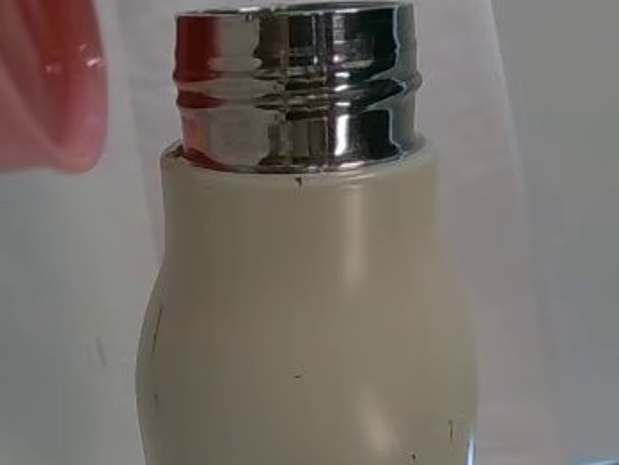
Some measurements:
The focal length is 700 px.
Question: between the spot at (245, 329) and the spot at (89, 96) which is further from camera
Answer: The spot at (89, 96)

Question: Using depth, how far is the spot at (245, 329) from the spot at (105, 203)?
Answer: 0.345 m

Question: If you measured straight from the spot at (577, 59) to the spot at (304, 297) with a ruler, what would you get?
Answer: 0.686 m

Question: Along the viewing direction, how far away is the spot at (105, 203)?
Answer: 0.437 m

Question: Would the spot at (612, 93) be more than 0.32 m from the camera in this shot? Reply YES or NO.
Answer: YES

Question: What's the distance to the spot at (577, 59) from the camera position?
Answer: 0.720 m

